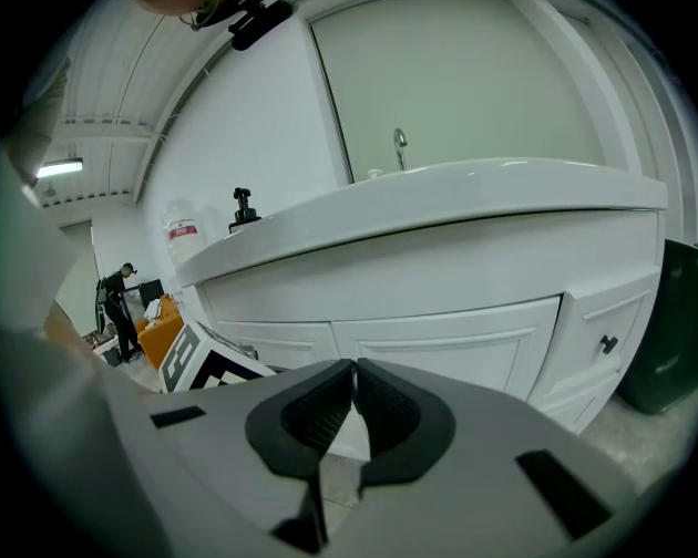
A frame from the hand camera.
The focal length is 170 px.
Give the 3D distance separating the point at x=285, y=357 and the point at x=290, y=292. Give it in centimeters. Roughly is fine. roughly 13 cm
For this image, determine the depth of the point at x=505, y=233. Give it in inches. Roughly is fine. Roughly 5 in from the viewpoint.
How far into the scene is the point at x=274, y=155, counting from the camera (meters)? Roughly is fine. Depth: 0.68 m.
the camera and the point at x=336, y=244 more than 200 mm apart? no
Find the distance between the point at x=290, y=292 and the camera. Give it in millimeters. That's 215 mm.
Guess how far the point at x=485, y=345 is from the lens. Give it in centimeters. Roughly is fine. Looks like 16 cm.
